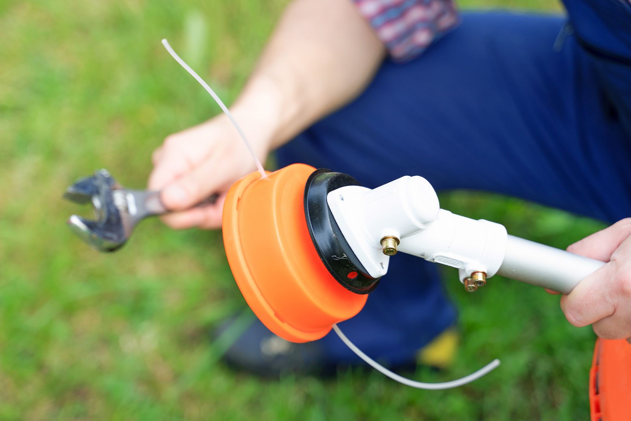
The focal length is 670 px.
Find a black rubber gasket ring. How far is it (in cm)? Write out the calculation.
Position in the image: (332, 232)
Edge pixels: (314, 171), (354, 292)
Size in the image = sqrt((354 - 314)^2 + (292 - 171)^2) = 127 px
Real size ≈ 7.8 cm
Distance from the camera = focal length * real size / size in the image = 670 * 7.8 / 127 = 41.1 cm
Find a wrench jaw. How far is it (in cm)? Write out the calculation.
Position in the image: (104, 212)
Edge pixels: (87, 177), (113, 251)
Size in the image = sqrt((113 - 87)^2 + (251 - 177)^2) = 78 px
Real size ≈ 6.3 cm
Distance from the camera = focal length * real size / size in the image = 670 * 6.3 / 78 = 54.1 cm
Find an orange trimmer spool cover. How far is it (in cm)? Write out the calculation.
Position in the image: (282, 257)
Edge pixels: (248, 175), (315, 339)
Size in the image = sqrt((315 - 248)^2 + (339 - 175)^2) = 177 px
Real size ≈ 11.2 cm
Distance from the camera = focal length * real size / size in the image = 670 * 11.2 / 177 = 42.4 cm
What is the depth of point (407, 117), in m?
0.636
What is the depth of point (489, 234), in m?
0.417
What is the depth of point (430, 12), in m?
0.623
